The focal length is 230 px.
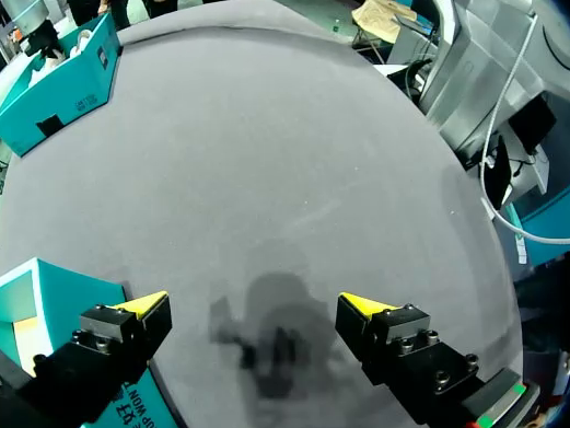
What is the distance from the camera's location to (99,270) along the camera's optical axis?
0.22 meters

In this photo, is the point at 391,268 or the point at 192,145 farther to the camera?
the point at 192,145

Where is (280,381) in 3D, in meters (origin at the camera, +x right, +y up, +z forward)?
(-0.001, -0.182, 0.205)

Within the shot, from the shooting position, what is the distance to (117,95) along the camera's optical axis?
349mm

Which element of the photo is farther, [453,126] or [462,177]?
[453,126]

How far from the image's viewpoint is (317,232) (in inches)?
10.91

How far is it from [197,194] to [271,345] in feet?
0.66

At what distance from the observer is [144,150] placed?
0.979 ft

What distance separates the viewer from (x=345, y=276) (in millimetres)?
260

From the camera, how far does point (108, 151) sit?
0.29m

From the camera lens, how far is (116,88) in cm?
35.9

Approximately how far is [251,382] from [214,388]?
1.62 inches

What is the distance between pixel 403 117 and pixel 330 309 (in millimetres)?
383

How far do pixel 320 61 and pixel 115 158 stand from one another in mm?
460

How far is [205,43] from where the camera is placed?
1.464 ft

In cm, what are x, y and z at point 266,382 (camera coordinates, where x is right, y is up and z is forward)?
(-1.6, -18.3, 20.2)
